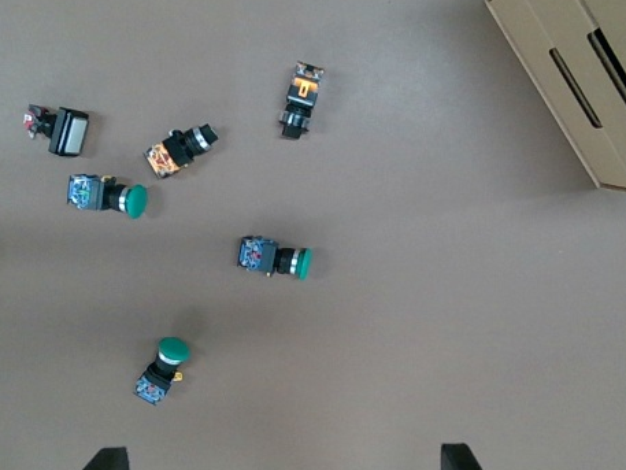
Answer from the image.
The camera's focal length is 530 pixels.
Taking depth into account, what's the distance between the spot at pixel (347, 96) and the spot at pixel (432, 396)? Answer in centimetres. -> It comes to 37.0 centimetres.
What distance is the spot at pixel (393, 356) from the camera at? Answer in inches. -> Its depth is about 25.0 inches.
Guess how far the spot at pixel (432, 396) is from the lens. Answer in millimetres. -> Roughly 641 millimetres from the viewpoint.
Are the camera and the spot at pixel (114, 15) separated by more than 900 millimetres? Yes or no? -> no
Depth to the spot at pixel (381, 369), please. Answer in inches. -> Approximately 25.1 inches.
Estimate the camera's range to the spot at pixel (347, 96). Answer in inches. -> Its depth is about 22.9 inches.
